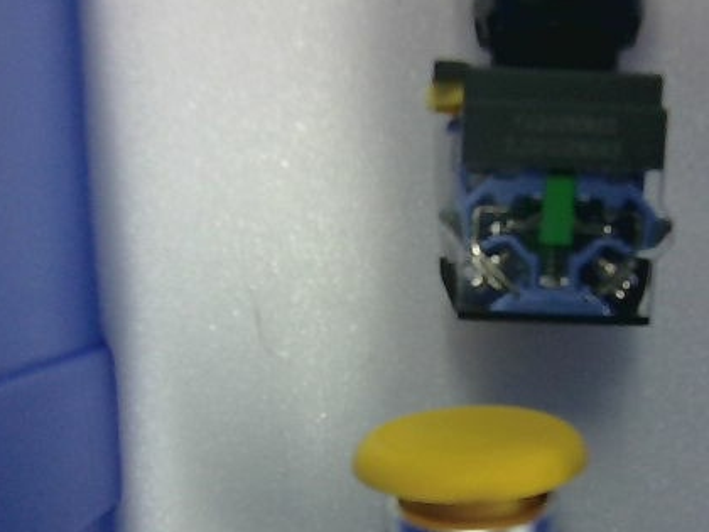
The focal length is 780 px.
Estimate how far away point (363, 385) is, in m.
0.162
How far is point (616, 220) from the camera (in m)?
0.128
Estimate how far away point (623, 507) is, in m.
0.166
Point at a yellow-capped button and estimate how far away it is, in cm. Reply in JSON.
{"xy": [470, 455], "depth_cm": 13.2}
